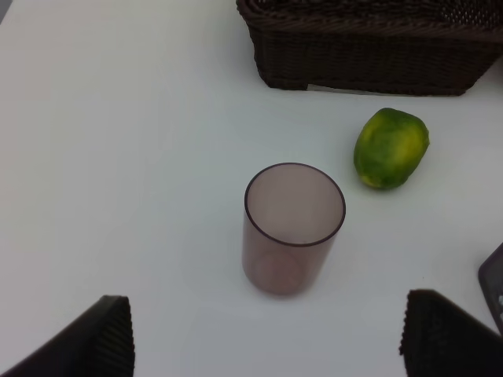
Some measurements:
Query: Which sideways nudge to the green fruit seen at column 391, row 148 is the risky one with the mauve cup seen at column 291, row 228 nearby, right or left from the camera's view?
Result: left
Query: If a tape measure were stretched from the mauve cup seen at column 291, row 228 to the green fruit seen at column 391, row 148, which way would it unroll in the image, left or right?
Result: right
